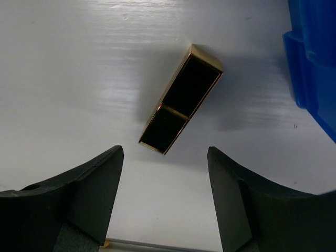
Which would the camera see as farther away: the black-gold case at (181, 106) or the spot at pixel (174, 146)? The spot at pixel (174, 146)
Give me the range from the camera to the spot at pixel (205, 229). Roughly 236 mm
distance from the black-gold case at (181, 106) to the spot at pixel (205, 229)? Roughly 172 mm
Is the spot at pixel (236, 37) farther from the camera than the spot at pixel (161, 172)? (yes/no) No
